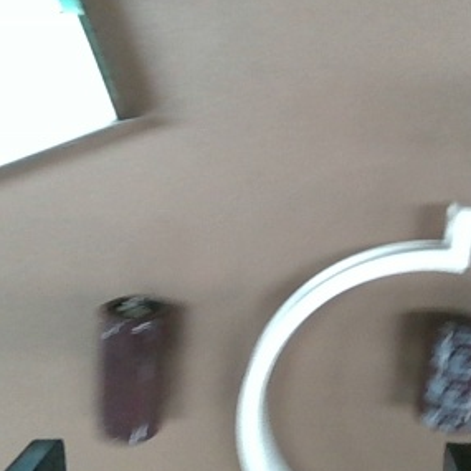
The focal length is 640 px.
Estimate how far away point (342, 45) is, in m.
0.268
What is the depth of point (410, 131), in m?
0.274
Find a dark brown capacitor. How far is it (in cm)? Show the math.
Location: (136, 319)
Endpoints: (135, 296), (135, 443)
Size in pixels = 443 - 296 = 147 px
Actual size ≈ 6.7 cm
Distance = focal length × actual size / size in pixels = 640 × 6.7 / 147 = 29.2 cm
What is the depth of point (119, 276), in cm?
29.8
